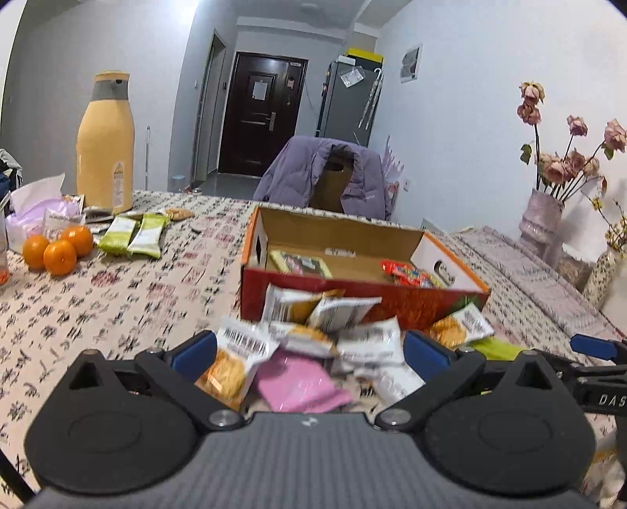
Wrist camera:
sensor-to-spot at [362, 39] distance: 2.99 m
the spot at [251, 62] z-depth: 3.91 m
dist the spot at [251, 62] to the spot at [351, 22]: 1.74 m
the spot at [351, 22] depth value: 3.10 m
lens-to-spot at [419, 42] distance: 1.82 m
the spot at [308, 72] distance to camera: 4.08 m
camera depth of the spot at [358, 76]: 2.69 m
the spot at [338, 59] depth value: 2.61 m
